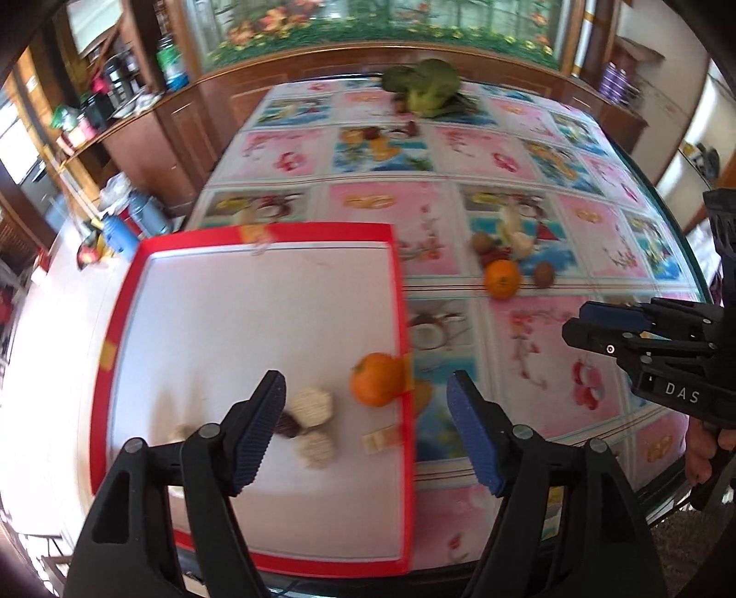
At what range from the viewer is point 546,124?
0.388m

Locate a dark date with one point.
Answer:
(285, 424)

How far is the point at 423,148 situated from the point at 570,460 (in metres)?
0.369

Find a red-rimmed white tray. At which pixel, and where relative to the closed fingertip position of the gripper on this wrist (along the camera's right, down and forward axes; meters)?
(399,294), offset (0.024, -0.041, 0.070)

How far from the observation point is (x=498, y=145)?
1.107ft

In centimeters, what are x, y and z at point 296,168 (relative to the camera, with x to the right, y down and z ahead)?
(-8.4, -16.7, 31.5)

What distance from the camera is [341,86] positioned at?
0.448 metres

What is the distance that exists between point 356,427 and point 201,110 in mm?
1472

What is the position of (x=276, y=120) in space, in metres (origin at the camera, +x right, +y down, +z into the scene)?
(-0.147, -0.302, 0.382)

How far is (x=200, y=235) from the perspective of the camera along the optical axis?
22.8 centimetres

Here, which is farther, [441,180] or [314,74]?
[314,74]

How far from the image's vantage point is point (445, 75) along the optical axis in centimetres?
31.5

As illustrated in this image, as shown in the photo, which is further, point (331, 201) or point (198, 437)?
point (331, 201)

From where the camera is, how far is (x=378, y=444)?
0.154m

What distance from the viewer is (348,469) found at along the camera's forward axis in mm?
162

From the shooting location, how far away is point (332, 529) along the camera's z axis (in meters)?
0.141

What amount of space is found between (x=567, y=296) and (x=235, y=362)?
29.8cm

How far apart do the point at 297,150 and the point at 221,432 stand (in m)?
0.363

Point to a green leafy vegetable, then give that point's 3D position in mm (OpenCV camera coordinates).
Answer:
[425,87], at (91, -325, 329)

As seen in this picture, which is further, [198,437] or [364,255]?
[364,255]
